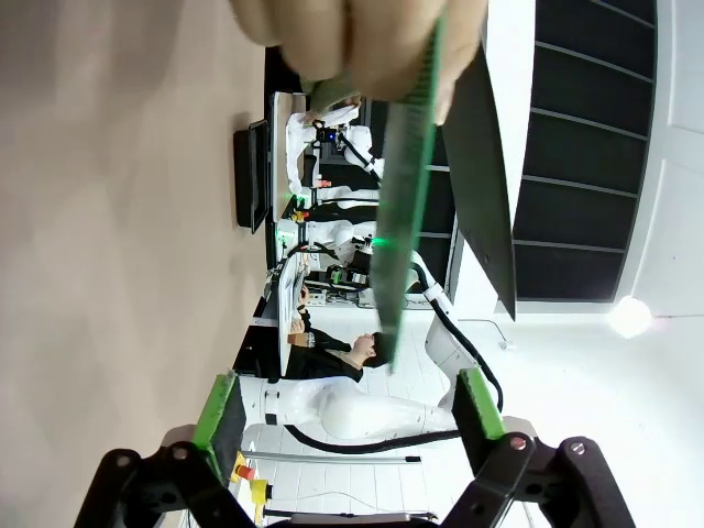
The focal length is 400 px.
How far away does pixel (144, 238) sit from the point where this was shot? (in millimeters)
About 328 millimeters.
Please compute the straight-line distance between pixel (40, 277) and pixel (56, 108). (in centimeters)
About 10.3 centimeters.
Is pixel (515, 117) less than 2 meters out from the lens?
No.
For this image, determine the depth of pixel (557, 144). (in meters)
About 4.542 meters.
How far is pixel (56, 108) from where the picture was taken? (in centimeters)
About 18.1 centimeters.
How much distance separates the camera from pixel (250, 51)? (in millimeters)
About 626 millimeters.
